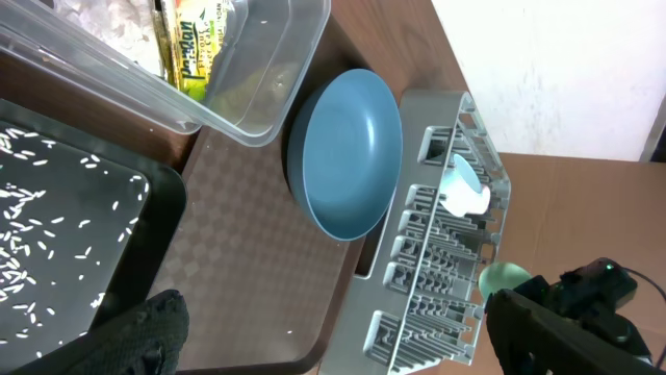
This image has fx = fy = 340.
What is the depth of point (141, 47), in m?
0.221
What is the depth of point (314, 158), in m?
0.411
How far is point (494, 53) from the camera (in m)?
0.674
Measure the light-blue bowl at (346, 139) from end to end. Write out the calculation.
True size ≈ 19.6 cm
Endpoints: (332, 237), (356, 69)
Size in the image = √((356 - 332)² + (237 - 69)²) = 170 px
